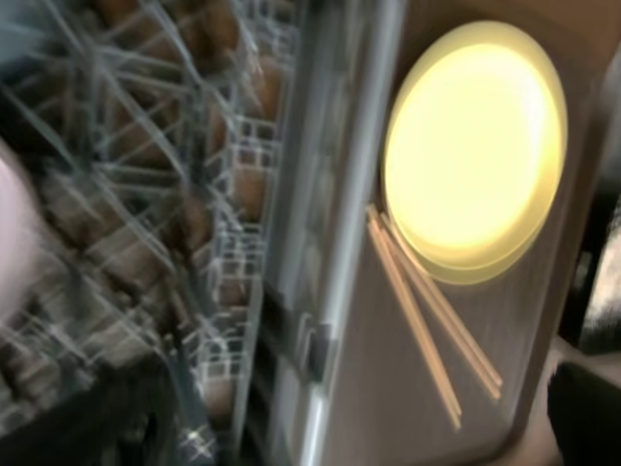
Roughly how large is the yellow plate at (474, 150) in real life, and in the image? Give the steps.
Real size ≈ 20.9 cm
Opposite edges: (455, 281), (494, 23)
Apparent size = √((494 - 455)² + (281 - 23)²) = 261 px
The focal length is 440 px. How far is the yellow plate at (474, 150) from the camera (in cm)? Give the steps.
Depth = focal length · real size / apparent size = 440 · 20.9 / 261 = 35.2 cm
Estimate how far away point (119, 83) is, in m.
0.213
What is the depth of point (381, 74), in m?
0.187
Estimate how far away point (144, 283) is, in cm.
24.4
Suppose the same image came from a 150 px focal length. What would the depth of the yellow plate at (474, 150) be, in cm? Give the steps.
Depth = focal length · real size / apparent size = 150 · 20.9 / 261 = 12.0 cm
